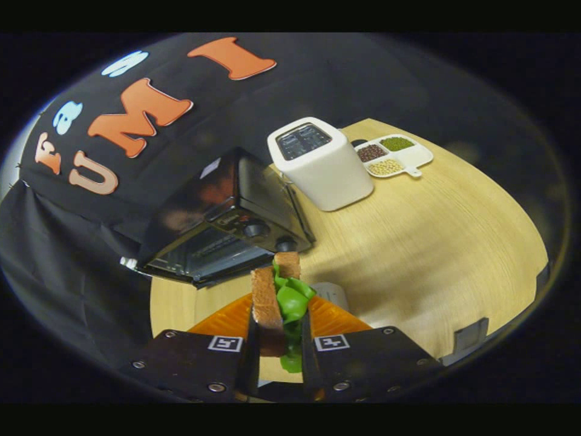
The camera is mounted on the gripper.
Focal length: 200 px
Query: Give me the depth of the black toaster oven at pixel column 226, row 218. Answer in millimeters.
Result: Around 238 millimeters.
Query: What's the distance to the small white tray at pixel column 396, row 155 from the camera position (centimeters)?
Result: 34.8 centimeters, roughly.
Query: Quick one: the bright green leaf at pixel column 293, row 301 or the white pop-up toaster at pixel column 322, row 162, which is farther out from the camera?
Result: The white pop-up toaster.
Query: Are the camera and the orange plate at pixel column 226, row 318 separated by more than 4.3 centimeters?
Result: Yes.
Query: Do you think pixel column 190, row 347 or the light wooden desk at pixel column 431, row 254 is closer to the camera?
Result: pixel column 190, row 347
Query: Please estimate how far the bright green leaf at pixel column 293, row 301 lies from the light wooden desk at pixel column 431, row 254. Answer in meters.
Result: Estimated: 0.238 meters.
